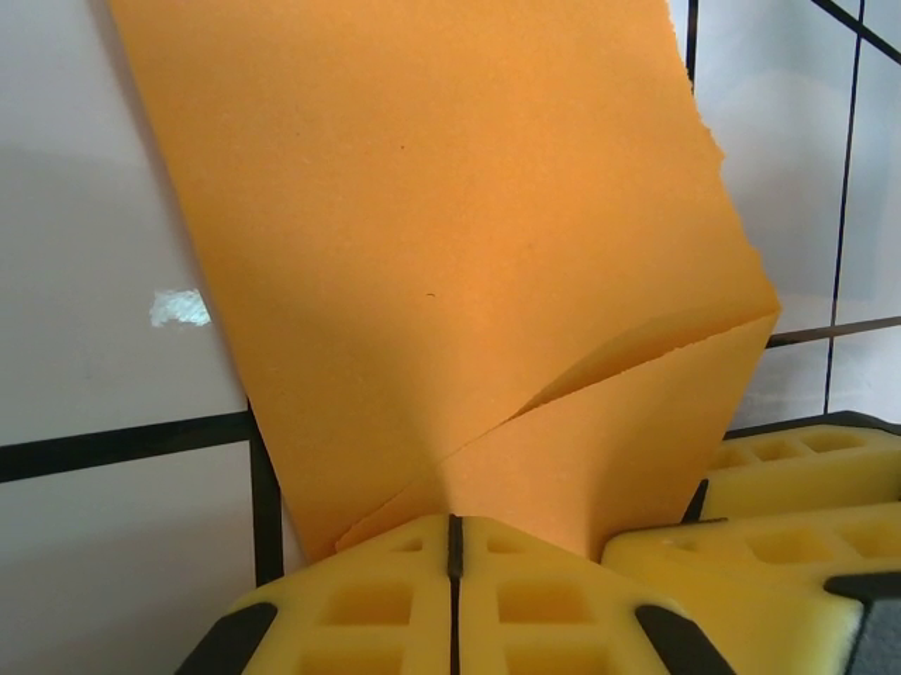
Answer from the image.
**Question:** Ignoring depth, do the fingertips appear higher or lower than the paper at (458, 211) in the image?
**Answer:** lower

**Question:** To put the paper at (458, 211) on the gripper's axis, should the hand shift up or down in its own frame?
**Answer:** up

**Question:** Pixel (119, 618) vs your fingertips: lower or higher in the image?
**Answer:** lower

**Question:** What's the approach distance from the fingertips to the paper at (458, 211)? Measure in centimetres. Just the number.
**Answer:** 2.1

